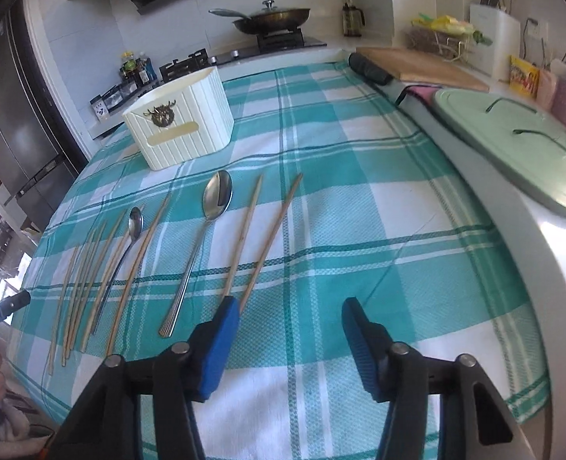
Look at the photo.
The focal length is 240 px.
Q1. How far away does pixel column 196, row 249 sit from the point where this was shot, in metres?
A1. The depth is 0.246 metres.

Q2. Work out how far pixel column 376, row 311 is from the camera's viewpoint. Use metres.
A2. Roughly 0.169 metres.

Q3. distance from pixel column 459, row 235 to pixel column 478, row 358, in metres?
A3. My estimate is 0.121 metres.

Q4. What's the distance to pixel column 478, row 358 from the camera position, in metres?
A4. That's 0.118 metres.

